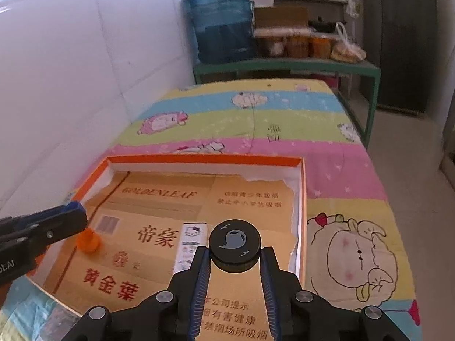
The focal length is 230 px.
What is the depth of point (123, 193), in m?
0.293
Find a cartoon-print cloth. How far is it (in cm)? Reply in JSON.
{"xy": [356, 263], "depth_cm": 18.9}
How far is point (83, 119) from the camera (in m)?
0.361
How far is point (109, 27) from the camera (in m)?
0.362
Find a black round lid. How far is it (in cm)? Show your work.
Pixel: (235, 242)
Endpoints: (234, 219), (234, 272)
Apparent span = 272 - 219 = 53 px
Real span: about 3.0 cm
Distance = focal length * real span / apparent span = 230 * 3.0 / 53 = 13.0 cm
